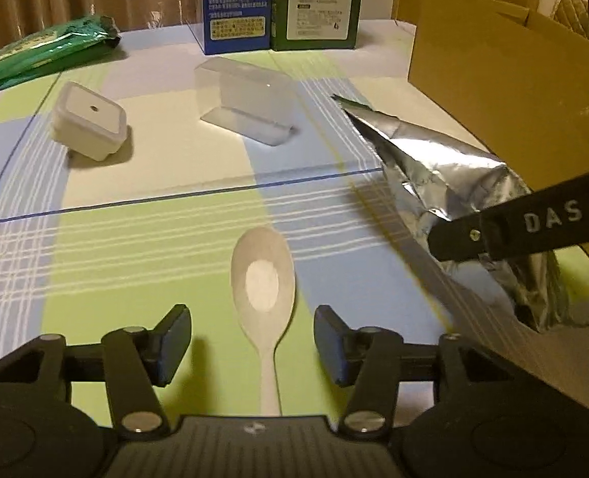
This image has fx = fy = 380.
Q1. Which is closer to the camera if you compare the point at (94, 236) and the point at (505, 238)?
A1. point at (505, 238)

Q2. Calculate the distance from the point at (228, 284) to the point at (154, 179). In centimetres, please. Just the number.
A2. 11

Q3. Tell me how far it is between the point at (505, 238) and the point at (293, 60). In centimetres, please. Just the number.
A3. 41

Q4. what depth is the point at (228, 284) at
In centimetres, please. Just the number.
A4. 21

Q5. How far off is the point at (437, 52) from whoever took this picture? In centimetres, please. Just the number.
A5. 37

